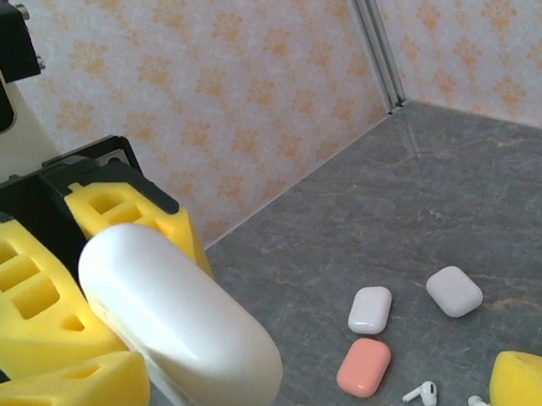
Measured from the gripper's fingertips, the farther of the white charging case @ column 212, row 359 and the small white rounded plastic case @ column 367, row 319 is the small white rounded plastic case.
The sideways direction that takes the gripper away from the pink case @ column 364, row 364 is left.
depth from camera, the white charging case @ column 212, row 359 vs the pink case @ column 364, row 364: closer
